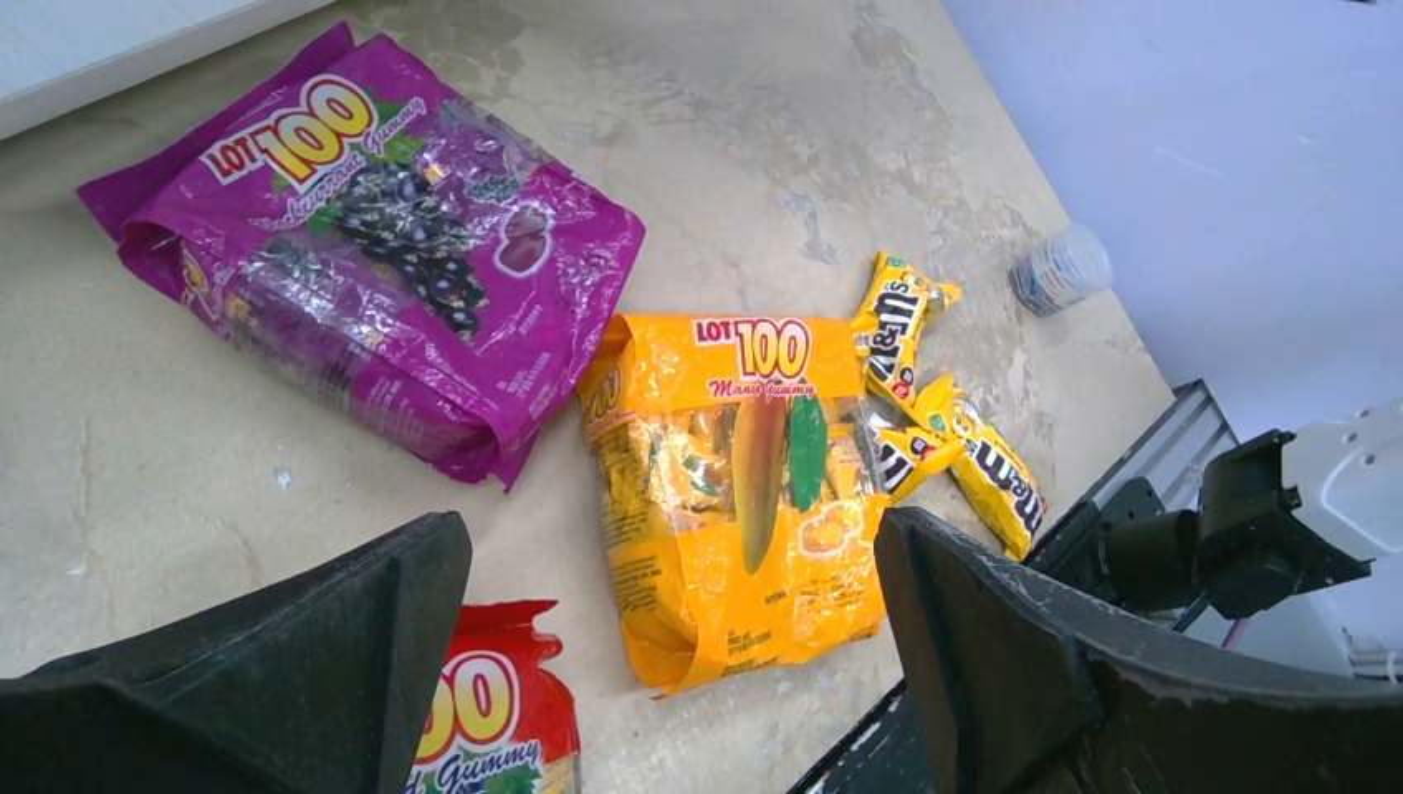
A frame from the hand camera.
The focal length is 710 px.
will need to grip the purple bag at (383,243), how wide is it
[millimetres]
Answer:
168 mm
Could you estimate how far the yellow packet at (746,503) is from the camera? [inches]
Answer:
12 in
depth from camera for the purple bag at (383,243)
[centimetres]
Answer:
27 cm
